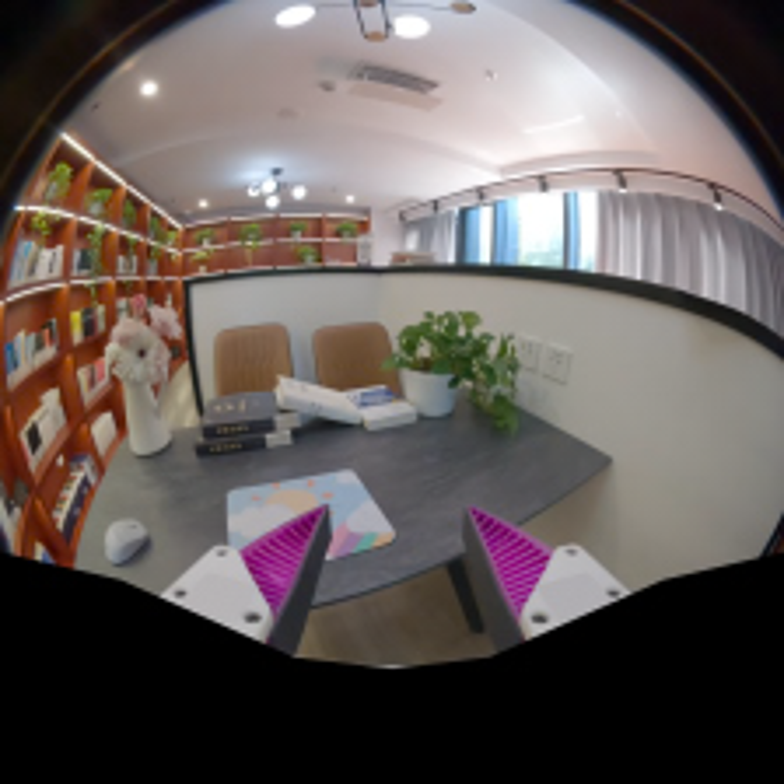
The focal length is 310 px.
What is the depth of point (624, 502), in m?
0.57
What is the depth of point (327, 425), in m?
0.77
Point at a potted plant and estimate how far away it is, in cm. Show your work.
Position in the image: (449, 362)
Edge pixels: (392, 353), (516, 376)
Span in pixels = √((516 − 392)² + (376 − 353)²) = 126 px
Real span ≈ 32.2 cm
Distance = focal length × real span / span in pixels = 310 × 32.2 / 126 = 79.2 cm
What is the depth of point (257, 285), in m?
1.47
